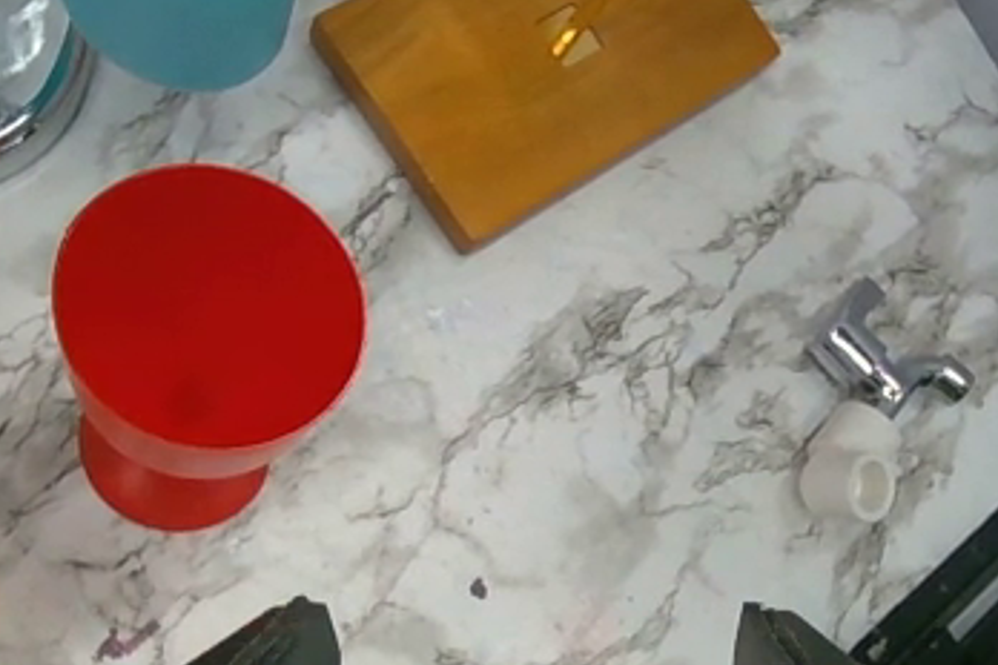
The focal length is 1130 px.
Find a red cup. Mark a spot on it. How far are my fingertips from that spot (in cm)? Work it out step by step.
Where the fingertips would meet: at (532, 635), depth ≈ 14.9 cm
Red cup: at (207, 299), depth ≈ 32.4 cm
Ahead = object depth - fingertip depth = 32.4 - 14.9 = 17.5 cm
Right of the fingertips ≈ -10.2 cm
Down from the fingertips ≈ -7.5 cm
Distance = sqrt(ahead^2 + right^2 + down^2) = sqrt(17.5^2 + (-10.2)^2 + (-7.5)^2) = 21.6 cm
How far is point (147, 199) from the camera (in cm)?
31.3
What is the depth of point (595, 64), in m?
0.541
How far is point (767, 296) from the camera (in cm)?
58.3
